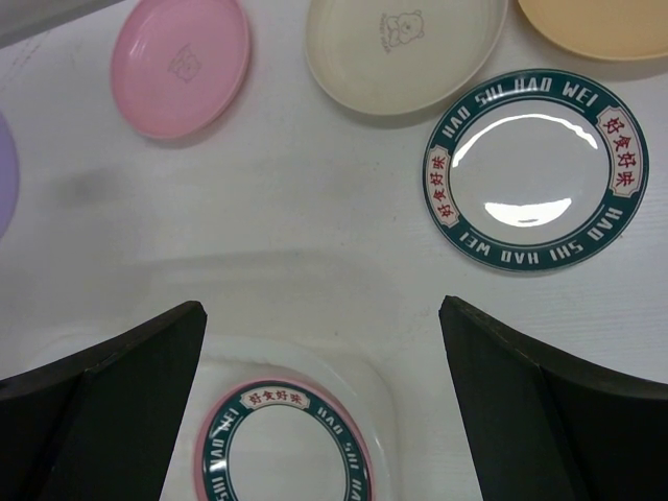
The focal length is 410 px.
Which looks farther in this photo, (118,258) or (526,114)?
(118,258)

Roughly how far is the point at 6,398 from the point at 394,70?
0.422 metres

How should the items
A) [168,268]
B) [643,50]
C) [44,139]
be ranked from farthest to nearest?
[44,139]
[168,268]
[643,50]

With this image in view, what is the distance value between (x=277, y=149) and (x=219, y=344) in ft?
0.800

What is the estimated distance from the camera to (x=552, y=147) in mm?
363

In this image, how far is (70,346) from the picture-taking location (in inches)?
13.42

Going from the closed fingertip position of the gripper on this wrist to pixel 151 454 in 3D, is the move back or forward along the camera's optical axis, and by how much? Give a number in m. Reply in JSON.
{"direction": "back", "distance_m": 0.043}

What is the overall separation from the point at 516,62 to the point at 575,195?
0.137 meters

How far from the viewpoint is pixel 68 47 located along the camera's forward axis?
58.0 cm

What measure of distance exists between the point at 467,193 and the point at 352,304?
0.505 feet

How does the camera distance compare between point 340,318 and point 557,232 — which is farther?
point 340,318

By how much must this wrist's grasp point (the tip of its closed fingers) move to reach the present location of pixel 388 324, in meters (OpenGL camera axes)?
(0.057, -0.050, -0.255)

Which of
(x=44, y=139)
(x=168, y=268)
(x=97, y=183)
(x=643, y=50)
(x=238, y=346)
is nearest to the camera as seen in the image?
(x=238, y=346)

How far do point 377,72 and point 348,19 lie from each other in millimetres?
71

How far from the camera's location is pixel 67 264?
547 mm

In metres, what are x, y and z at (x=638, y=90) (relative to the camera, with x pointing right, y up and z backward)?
(0.258, 0.139, -0.348)

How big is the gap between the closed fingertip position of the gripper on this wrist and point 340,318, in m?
0.275

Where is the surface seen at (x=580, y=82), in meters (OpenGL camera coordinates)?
(0.210, 0.146, -0.350)

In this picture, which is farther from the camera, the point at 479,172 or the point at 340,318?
the point at 340,318

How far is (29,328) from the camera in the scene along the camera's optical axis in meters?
0.561

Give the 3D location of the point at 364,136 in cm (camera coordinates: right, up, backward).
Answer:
(3.0, 12.1, -42.5)

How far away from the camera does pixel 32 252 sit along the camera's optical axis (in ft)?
1.873

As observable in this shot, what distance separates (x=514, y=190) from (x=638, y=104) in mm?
122

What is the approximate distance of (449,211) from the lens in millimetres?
384

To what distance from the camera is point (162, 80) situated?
511mm

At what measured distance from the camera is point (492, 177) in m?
0.378

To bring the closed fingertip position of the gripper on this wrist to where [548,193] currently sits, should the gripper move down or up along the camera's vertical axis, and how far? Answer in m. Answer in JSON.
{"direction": "up", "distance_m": 0.072}
